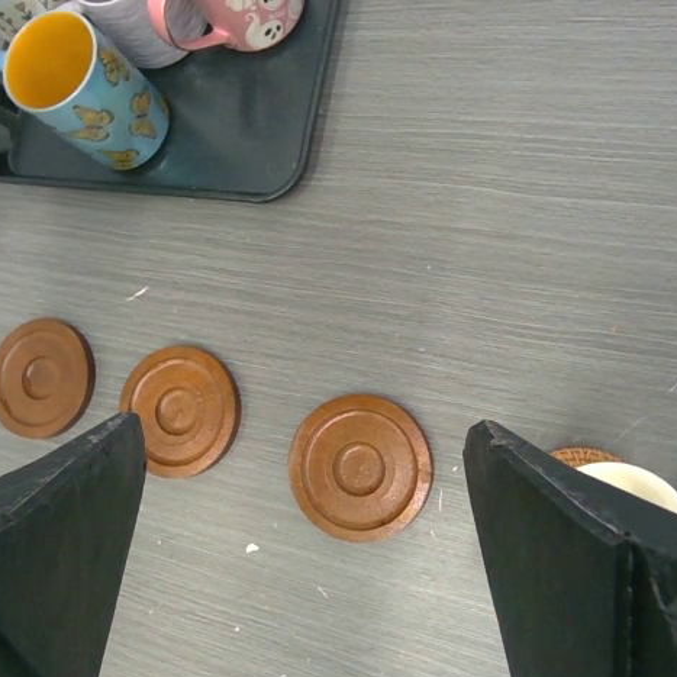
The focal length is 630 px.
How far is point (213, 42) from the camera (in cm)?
52.4
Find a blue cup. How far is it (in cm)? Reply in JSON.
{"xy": [108, 90], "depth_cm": 47.7}
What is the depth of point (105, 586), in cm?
12.1
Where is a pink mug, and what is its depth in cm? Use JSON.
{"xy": [239, 35], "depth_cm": 52.8}
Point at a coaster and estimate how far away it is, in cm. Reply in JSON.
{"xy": [360, 455], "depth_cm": 47.3}
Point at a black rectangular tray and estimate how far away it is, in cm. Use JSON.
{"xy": [244, 97], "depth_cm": 55.2}
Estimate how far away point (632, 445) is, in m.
0.425
